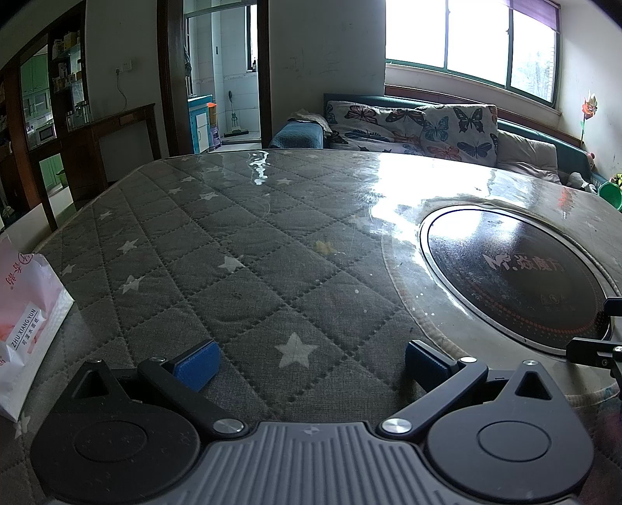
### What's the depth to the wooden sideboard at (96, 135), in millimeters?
1227

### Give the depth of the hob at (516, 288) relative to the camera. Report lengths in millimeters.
211

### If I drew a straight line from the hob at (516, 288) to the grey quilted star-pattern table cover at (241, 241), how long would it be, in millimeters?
255

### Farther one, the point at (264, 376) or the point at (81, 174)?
point at (81, 174)

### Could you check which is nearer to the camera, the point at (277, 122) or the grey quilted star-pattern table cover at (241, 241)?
grey quilted star-pattern table cover at (241, 241)

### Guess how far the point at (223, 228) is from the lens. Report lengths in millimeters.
279

